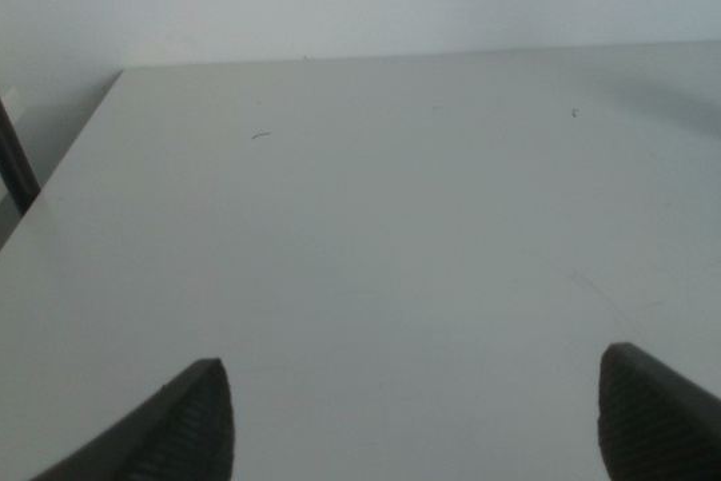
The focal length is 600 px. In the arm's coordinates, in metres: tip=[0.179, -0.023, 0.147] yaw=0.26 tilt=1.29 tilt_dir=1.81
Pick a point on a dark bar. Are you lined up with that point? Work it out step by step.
Dark bar: at (0, 127)
Where the gripper would land, going straight down: below the image
Gap right in the image ≈ -0.275 m
Gap up in the image ≈ 0.311 m
Image right, in the arm's axes = (cos(yaw), sin(yaw)) = (cos(0.26), sin(0.26)) = (0.966, 0.257)
Image up, in the arm's axes = (-sin(yaw), cos(yaw)) = (-0.257, 0.966)
Move = gap right × image right + gap up × image up = -0.275 × (0.966, 0.257) + 0.311 × (-0.257, 0.966) = (-0.346, 0.230) m
Goal = tip + move = (0.179, -0.023) + (-0.346, 0.230) = (-0.167, 0.207) m
Distance to move = √((-0.346)² + 0.230²) = 0.415 m
Lined up (within 0.02 m)? 0.415 ≥ 0.02, so no
